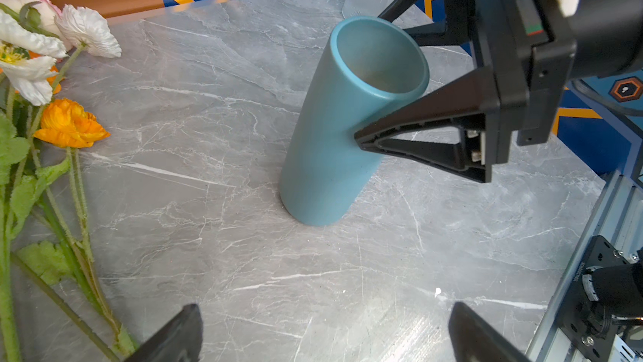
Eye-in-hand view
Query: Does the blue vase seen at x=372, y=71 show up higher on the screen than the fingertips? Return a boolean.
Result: True
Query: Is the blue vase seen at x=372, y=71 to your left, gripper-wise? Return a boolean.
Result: False
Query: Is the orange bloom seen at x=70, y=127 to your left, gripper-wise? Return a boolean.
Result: True
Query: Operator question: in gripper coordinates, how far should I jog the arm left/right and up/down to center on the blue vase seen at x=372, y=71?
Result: Right: 3.9 centimetres; up: 6.3 centimetres
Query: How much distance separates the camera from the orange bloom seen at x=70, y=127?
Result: 27.5 centimetres
